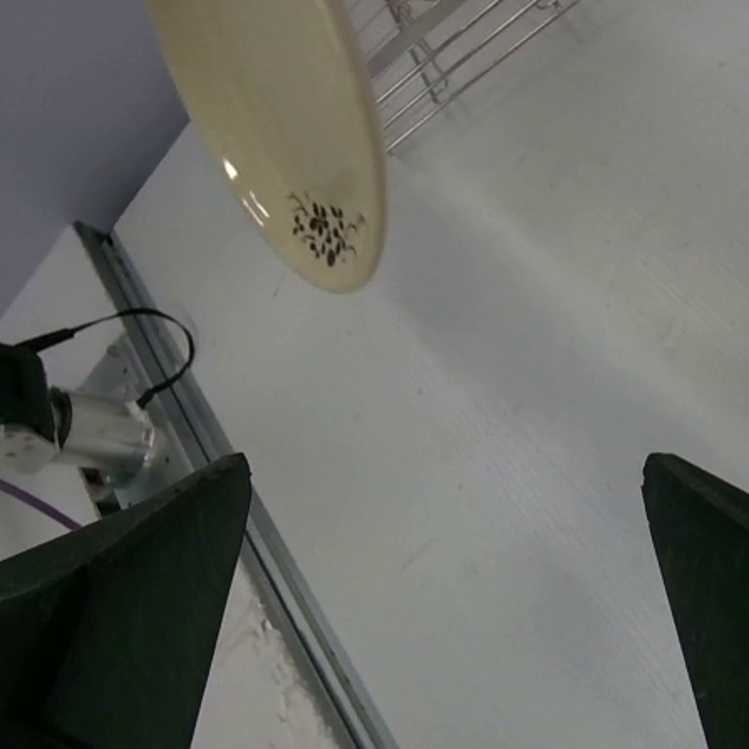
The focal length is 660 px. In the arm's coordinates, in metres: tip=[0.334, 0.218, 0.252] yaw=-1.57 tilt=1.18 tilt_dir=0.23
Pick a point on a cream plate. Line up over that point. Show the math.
Cream plate: at (260, 51)
Going straight down, the gripper lands at: (677, 519)
Offset right in the image ≈ -0.080 m
Offset up in the image ≈ 0.159 m
Image right, in the arm's axes = (cos(yaw), sin(yaw)) = (cos(-1.57), sin(-1.57)) = (0.001, -1.000)
Image up, in the arm's axes = (-sin(yaw), cos(yaw)) = (1.000, 0.001)
Move = offset right × image right + offset up × image up = -0.080 × (0.001, -1.000) + 0.159 × (1.000, 0.001) = (0.159, 0.080) m
Goal = tip + move = (0.334, 0.218) + (0.159, 0.080) = (0.493, 0.298) m
Distance to move = √(0.159² + 0.080²) = 0.178 m
Already lined up (within 0.02 m)? 0.178 ≥ 0.02, so no
